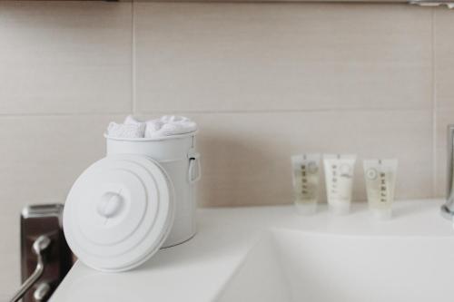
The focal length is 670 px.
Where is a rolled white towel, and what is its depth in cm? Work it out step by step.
Pixel: (169, 126)
Endpoints: (145, 130), (195, 123)
Apparent span = sqrt((195 - 145)^2 + (130 - 123)^2) = 50 px
True span ≈ 7.1 cm
Distance from the camera = focal length * true span / apparent span = 670 * 7.1 / 50 = 95.1 cm
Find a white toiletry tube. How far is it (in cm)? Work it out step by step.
Pixel: (380, 186)
Endpoints: (379, 160), (381, 219)
Apparent span = sqrt((381 - 379)^2 + (219 - 160)^2) = 59 px
True span ≈ 9.0 cm
Distance from the camera = focal length * true span / apparent span = 670 * 9.0 / 59 = 102.2 cm
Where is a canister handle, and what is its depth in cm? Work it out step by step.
Pixel: (192, 166)
Endpoints: (193, 151), (193, 182)
Apparent span = 182 - 151 = 31 px
True span ≈ 4.6 cm
Distance from the camera = focal length * true span / apparent span = 670 * 4.6 / 31 = 99.4 cm
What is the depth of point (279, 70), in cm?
108.1
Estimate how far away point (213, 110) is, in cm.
108.1
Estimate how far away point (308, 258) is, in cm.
97.1
